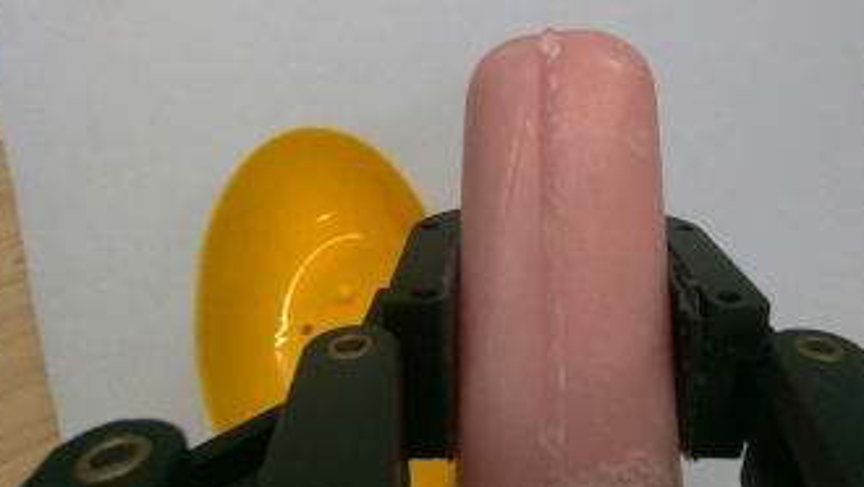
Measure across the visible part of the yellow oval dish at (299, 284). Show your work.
Real span: about 7.5 cm
Edges: (200, 344), (383, 161)
Span in pixels = sqrt((383 - 200)^2 + (344 - 161)^2) = 259 px
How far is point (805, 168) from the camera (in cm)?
24.0
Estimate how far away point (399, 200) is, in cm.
18.0
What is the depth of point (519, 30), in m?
0.268
